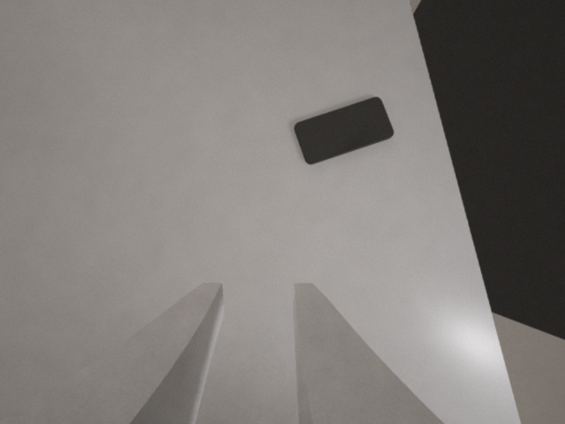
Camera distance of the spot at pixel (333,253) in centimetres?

35.4 centimeters

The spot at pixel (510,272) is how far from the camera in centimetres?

69.6 centimeters

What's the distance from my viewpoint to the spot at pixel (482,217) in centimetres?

75.8 centimeters

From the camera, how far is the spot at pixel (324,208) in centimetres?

36.0 centimeters

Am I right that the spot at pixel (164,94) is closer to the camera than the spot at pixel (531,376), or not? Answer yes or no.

Yes

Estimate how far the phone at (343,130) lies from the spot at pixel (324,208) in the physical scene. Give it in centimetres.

12.2 centimeters

